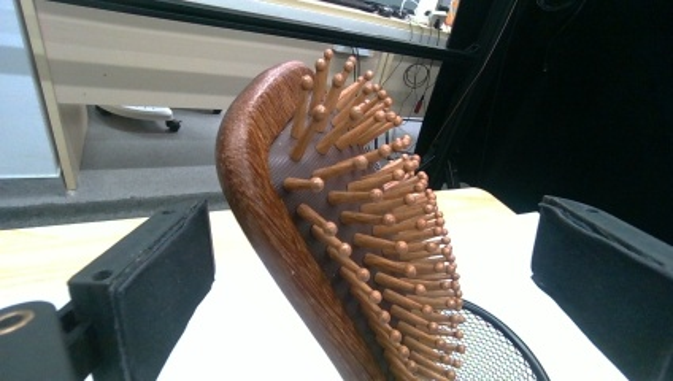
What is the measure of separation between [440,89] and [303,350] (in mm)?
1259

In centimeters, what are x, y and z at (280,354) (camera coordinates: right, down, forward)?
(-4.1, 11.7, 24.5)

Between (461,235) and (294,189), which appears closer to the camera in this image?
(294,189)

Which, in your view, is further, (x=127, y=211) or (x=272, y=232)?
(x=127, y=211)

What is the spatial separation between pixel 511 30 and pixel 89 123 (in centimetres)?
184.5

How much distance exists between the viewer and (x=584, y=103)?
113.7 centimetres

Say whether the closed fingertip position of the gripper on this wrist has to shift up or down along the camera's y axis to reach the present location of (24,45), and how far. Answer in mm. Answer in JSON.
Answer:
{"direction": "up", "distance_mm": 403}

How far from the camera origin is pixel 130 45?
3.466ft

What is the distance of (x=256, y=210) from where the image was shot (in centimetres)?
6.4

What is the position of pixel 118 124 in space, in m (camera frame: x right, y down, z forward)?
(-1.073, -0.323, 1.675)

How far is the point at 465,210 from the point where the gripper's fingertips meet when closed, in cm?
43.0

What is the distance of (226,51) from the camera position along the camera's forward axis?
1.18 m

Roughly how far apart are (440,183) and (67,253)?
136.4 centimetres

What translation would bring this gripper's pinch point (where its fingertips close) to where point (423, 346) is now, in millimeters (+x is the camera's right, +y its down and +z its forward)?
(11, 31, -30)

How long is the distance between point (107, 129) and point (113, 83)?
0.63 m

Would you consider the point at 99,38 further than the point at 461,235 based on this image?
Yes

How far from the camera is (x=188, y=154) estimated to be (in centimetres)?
158.7

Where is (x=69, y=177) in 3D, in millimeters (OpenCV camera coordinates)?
(-929, -47, 1182)

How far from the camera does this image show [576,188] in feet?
3.90

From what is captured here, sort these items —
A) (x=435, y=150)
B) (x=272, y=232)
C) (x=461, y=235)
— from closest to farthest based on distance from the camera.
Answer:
(x=272, y=232) < (x=461, y=235) < (x=435, y=150)

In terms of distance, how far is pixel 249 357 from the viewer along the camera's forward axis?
0.24 m

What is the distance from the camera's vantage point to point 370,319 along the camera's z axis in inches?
3.00

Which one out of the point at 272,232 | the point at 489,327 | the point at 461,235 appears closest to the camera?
the point at 272,232

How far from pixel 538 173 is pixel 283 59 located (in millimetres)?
1057

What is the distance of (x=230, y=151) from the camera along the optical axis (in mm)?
67

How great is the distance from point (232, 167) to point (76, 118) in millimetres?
1672

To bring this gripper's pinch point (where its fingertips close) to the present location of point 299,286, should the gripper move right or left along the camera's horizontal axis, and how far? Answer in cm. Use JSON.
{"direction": "left", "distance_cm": 1.8}
